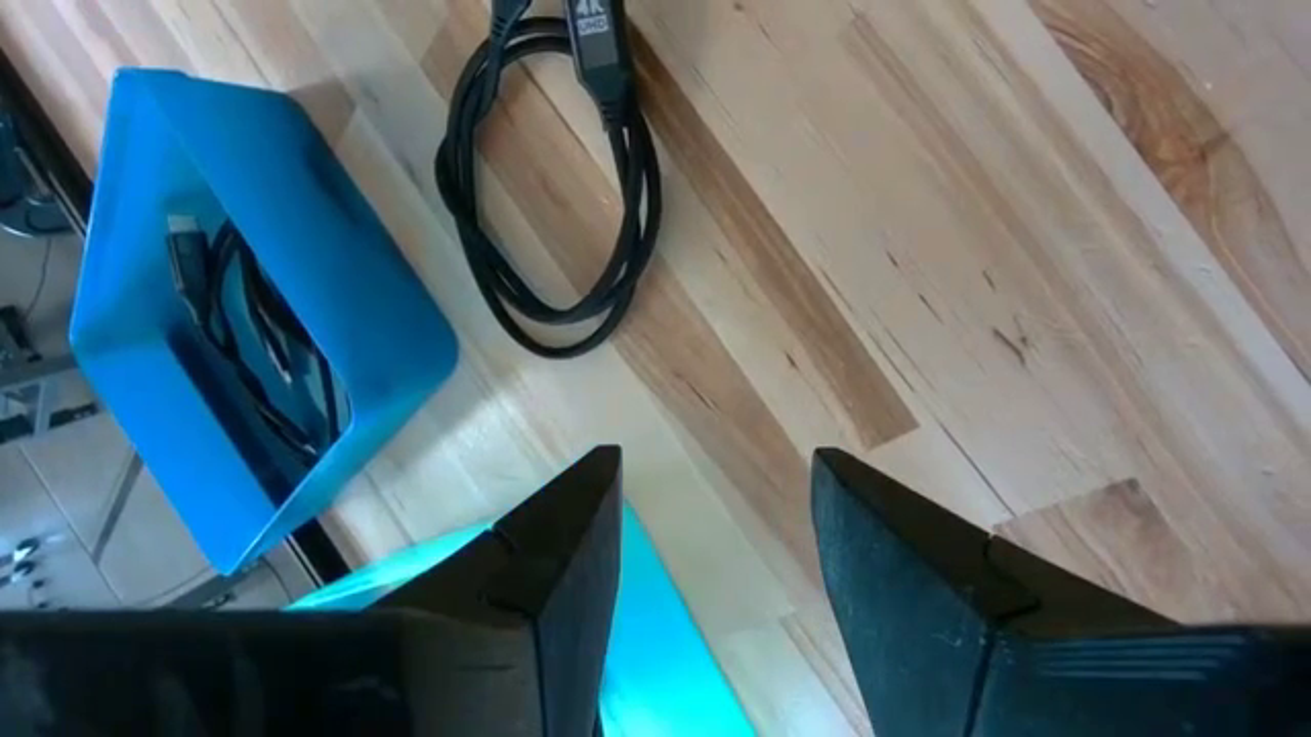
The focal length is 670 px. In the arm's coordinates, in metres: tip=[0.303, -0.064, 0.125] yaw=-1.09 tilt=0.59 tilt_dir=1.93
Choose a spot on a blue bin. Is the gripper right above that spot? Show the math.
Blue bin: at (216, 154)
Where the gripper would land: (913, 342)
Offset right in the image ≈ -0.272 m
Offset up in the image ≈ 0.062 m
Image right, in the arm's axes = (cos(yaw), sin(yaw)) = (cos(-1.09), sin(-1.09)) = (0.462, -0.887)
Image up, in the arm's axes = (-sin(yaw), cos(yaw)) = (0.887, 0.462)
Move = offset right × image right + offset up × image up = -0.272 × (0.462, -0.887) + 0.062 × (0.887, 0.462) = (-0.071, 0.270) m
Goal = tip + move = (0.303, -0.064) + (-0.071, 0.270) = (0.232, 0.206) m
Distance to move = √((-0.071)² + 0.270²) = 0.279 m
Lined up (within 0.02 m)? 0.279 ≥ 0.02, so no
